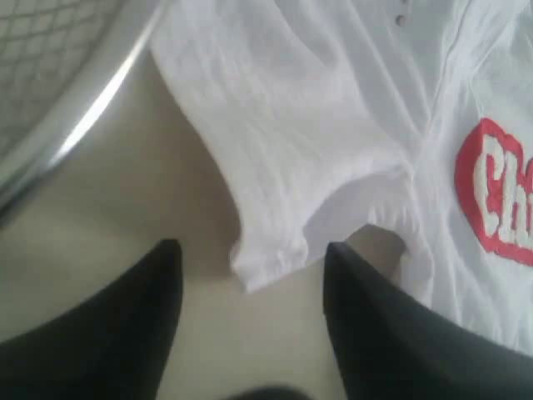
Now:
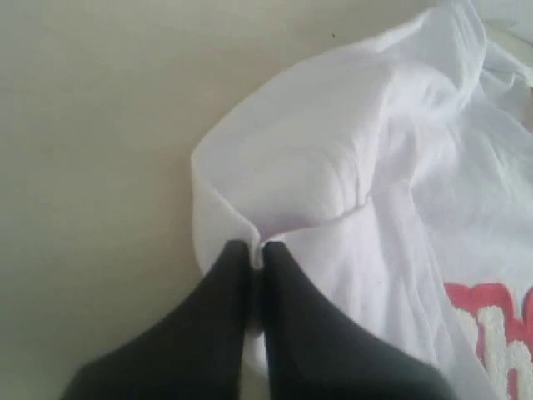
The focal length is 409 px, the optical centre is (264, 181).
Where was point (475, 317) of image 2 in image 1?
[504, 154]
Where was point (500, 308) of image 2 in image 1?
[516, 159]
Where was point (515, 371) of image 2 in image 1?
[516, 204]
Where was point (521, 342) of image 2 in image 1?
[523, 188]
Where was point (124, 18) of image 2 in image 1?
out of view
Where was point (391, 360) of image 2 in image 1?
on the gripper
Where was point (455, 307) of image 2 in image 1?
[497, 140]
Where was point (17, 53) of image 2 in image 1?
out of view
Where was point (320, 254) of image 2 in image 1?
[447, 53]
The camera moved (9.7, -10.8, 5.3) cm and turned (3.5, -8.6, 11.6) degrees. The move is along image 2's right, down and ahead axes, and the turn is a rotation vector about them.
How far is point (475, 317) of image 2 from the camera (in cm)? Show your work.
In image 1: (504, 154)
Lens distortion: small
With the camera's turn undone = (504, 154) rotated by (-3.5, 8.6, -11.6) degrees = (584, 118)
Parallax in y = 118 - 317 = -199 px
Pixels from centre = 118 - 181 = -63 px
Depth = (focal length * move down - pixels from centre * move ahead) / parallax = (409 * (-10.8) - (-63) * 5.3) / (-199) = (-4417.2 - (-333.9)) / (-199) = -4083.3 / (-199) = 20.5 cm
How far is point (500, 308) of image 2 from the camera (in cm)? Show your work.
In image 1: (516, 159)
Lens distortion: small
With the camera's turn undone = (516, 159) rotated by (-3.5, 8.6, -11.6) degrees = (599, 121)
Parallax in y = 121 - 308 = -187 px
Pixels from centre = 121 - 181 = -60 px
Depth = (focal length * move down - pixels from centre * move ahead) / parallax = (409 * (-10.8) - (-60) * 5.3) / (-187) = (-4417.2 - (-318)) / (-187) = -4099.2 / (-187) = 21.9 cm
